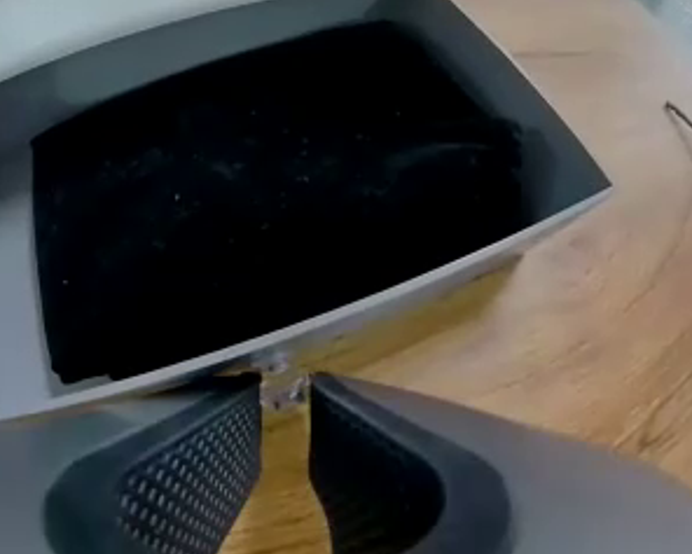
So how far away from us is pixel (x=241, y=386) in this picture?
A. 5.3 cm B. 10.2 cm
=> B. 10.2 cm
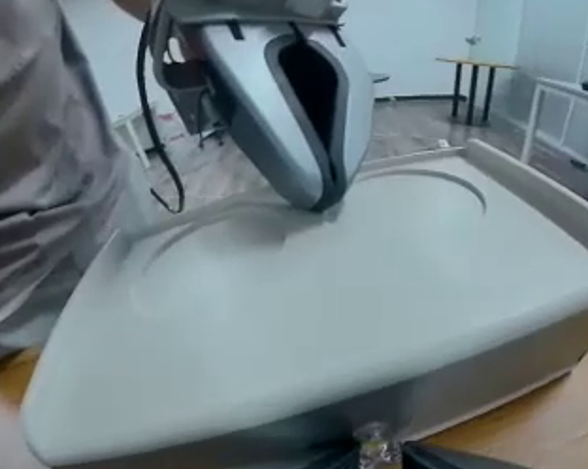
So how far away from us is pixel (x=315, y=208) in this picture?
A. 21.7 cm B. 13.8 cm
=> B. 13.8 cm
